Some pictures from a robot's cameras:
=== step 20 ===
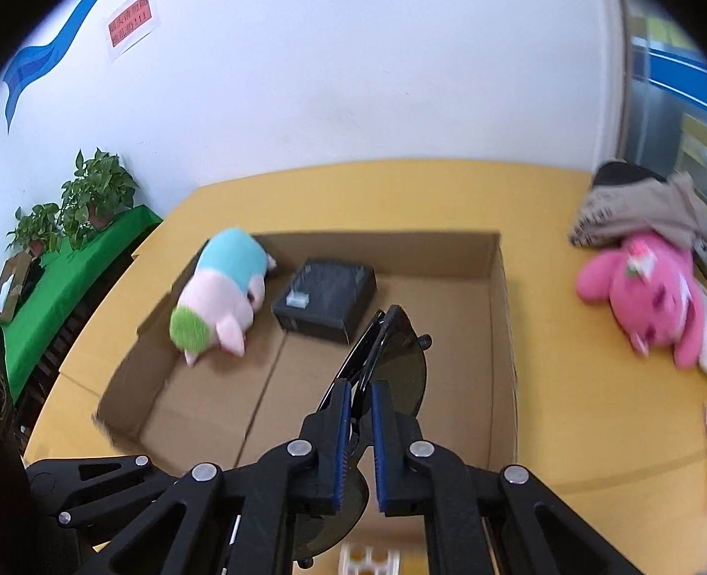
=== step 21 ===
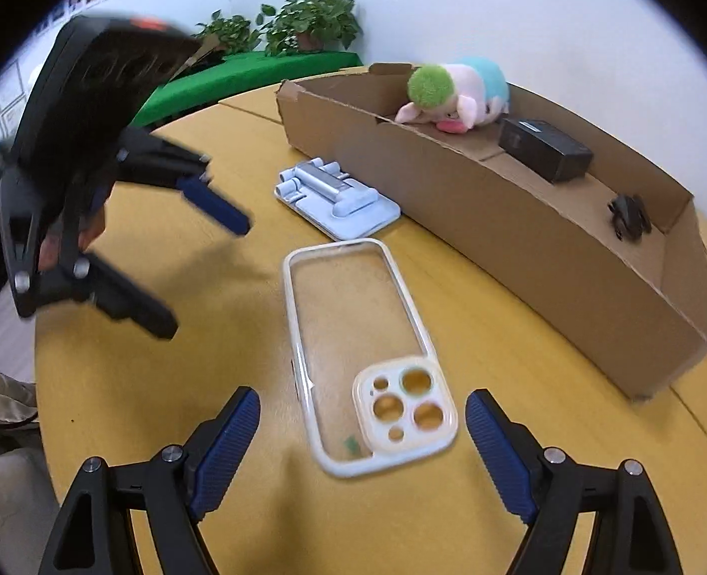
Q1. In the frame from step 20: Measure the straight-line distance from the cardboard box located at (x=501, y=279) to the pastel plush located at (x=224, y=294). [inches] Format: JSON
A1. {"answer_in": 12.6}

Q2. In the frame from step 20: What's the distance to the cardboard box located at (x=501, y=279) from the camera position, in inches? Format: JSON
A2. {"answer_in": 12.1}

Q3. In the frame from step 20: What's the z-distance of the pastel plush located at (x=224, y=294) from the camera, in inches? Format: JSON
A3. {"answer_in": 13.8}

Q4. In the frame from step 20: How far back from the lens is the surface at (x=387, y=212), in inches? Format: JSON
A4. {"answer_in": 23.4}

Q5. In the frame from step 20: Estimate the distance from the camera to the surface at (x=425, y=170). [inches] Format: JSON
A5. {"answer_in": 28.8}

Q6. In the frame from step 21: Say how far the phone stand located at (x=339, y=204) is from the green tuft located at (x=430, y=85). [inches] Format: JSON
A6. {"answer_in": 8.6}

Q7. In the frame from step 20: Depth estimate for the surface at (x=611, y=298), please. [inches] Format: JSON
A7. {"answer_in": 12.2}

